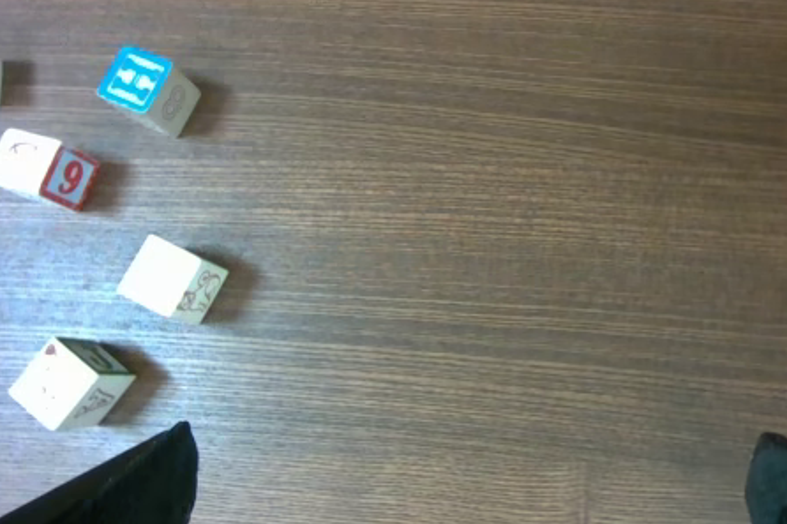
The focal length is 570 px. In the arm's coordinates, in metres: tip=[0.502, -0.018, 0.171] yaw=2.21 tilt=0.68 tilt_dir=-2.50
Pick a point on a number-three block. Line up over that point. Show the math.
Number-three block: pixel (147, 87)
Where the gripper would land: (475, 419)
Gap right in the image ≈ -0.165 m
Gap up in the image ≈ 0.158 m
Image right, in the arm's axes = (cos(yaw), sin(yaw)) = (cos(2.21), sin(2.21)) = (-0.597, 0.803)
Image up, in the arm's axes = (-sin(yaw), cos(yaw)) = (-0.803, -0.597)
Move = gap right × image right + gap up × image up = -0.165 × (-0.597, 0.803) + 0.158 × (-0.803, -0.597) = (-0.028, -0.227) m
Target = tip + move = (0.502, -0.018) + (-0.028, -0.227) = (0.474, -0.245) m
Length of the move = √((-0.028)² + (-0.227)²) = 0.229 m
Lined up to begin with (within 0.02 m)? 0.229 ≥ 0.02, so no
